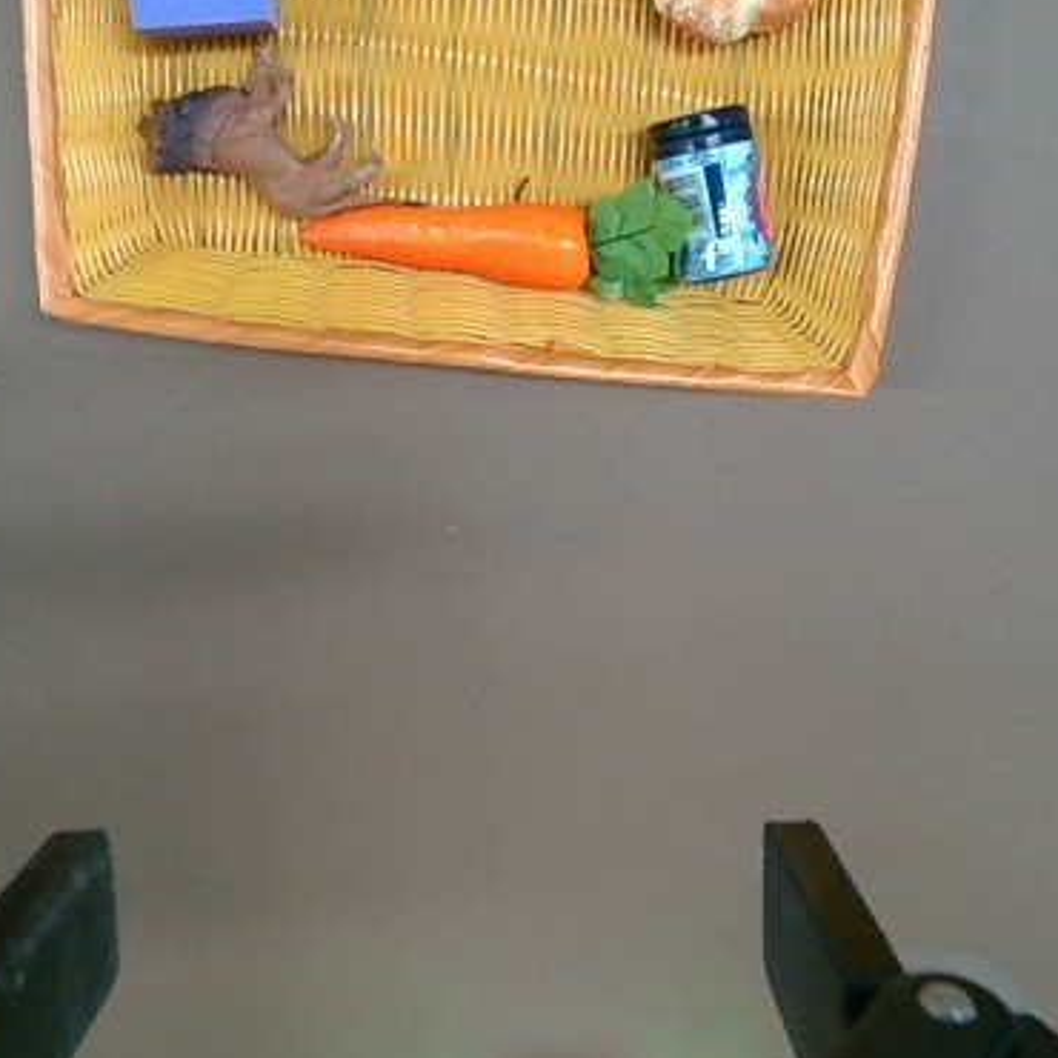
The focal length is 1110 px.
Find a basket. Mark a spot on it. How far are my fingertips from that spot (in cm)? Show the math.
Where the fingertips would meet: at (442, 842), depth ~ 16.4 cm
Basket: at (467, 12), depth ~ 54.0 cm
Forward = object depth - fingertip depth = 54.0 - 16.4 = 37.6 cm
Right of the fingertips ~ -1.2 cm
Down from the fingertips ~ -26.8 cm
Distance = sqrt(forward**2 + right**2 + down**2) = sqrt(37.6**2 + (-1.2)**2 + (-26.8)**2) = 46.2 cm
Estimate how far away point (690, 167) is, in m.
0.519
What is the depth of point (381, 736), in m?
0.620
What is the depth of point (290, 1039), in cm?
66.1
